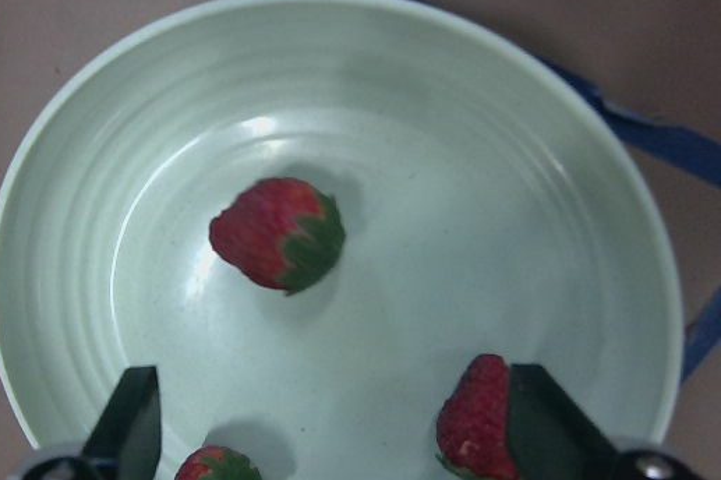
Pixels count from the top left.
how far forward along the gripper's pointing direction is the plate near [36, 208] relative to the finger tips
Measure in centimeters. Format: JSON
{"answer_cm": 4.3}
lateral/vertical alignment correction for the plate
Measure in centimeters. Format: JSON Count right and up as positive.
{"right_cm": -8.7, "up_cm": 3.7}
